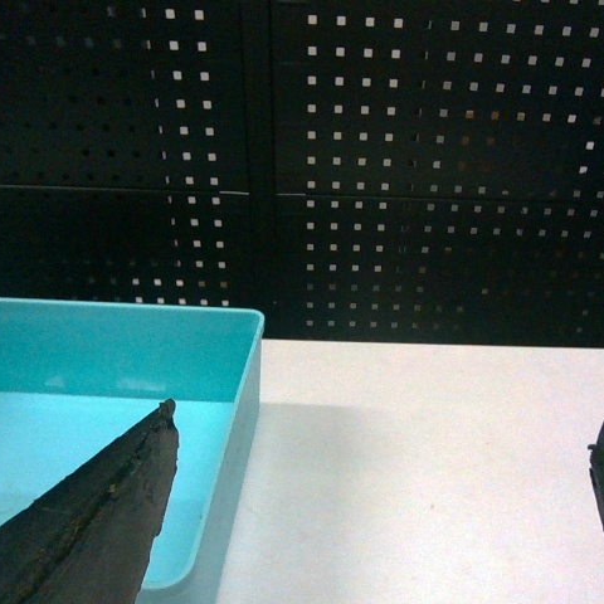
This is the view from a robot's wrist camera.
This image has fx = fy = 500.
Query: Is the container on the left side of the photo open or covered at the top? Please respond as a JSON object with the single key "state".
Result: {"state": "open"}
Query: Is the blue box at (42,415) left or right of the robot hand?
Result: left
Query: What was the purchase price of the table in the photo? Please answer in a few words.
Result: The photo cannot show that.
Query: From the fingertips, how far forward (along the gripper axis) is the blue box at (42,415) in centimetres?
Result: 25.9 centimeters
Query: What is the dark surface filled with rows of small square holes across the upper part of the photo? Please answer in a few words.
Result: A black perforated panel.
